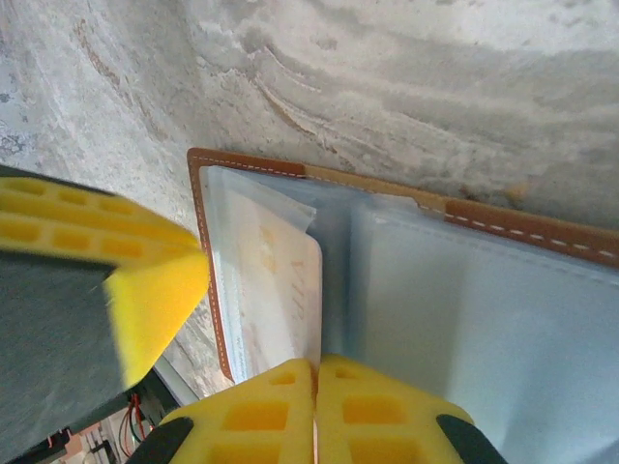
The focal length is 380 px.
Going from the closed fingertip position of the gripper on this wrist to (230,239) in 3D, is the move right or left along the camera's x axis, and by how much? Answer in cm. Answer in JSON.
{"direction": "left", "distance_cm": 2.9}

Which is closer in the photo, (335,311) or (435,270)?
(435,270)

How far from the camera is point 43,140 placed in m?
0.425

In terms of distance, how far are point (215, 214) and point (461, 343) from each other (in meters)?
0.096

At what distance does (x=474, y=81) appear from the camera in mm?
65

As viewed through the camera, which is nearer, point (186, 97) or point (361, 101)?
point (361, 101)

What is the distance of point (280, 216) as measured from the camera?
0.096 meters

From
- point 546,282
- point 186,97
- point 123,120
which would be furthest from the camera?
point 123,120

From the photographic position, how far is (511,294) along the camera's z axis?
6.3cm

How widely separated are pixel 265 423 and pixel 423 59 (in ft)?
0.246

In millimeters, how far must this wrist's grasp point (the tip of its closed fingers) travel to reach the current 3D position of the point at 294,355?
10

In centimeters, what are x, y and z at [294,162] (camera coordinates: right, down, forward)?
(-0.5, -1.9, 10.6)

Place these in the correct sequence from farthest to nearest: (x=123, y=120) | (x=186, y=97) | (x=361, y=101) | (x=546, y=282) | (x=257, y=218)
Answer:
(x=123, y=120) > (x=186, y=97) > (x=257, y=218) > (x=361, y=101) > (x=546, y=282)

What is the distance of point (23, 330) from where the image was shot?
0.273 feet

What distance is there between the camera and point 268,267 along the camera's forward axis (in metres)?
0.107

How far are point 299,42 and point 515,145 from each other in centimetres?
5.7

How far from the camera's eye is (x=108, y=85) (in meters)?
0.205

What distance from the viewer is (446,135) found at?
0.071 metres

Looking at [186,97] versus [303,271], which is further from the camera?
[186,97]

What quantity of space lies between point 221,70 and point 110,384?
9.8cm

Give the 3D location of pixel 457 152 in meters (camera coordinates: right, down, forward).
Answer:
(0.027, -0.015, 0.070)

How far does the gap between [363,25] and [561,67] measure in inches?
1.54

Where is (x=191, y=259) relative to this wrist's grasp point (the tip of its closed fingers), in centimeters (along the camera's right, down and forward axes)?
(-3.7, -2.7, 2.1)

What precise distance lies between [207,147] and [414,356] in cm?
10.4

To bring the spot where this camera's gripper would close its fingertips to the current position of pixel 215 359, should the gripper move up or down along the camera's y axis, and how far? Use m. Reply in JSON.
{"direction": "down", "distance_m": 0.031}

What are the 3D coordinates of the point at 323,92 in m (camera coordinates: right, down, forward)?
(0.003, -0.034, 0.091)

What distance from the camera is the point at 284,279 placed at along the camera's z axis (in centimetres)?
9.9
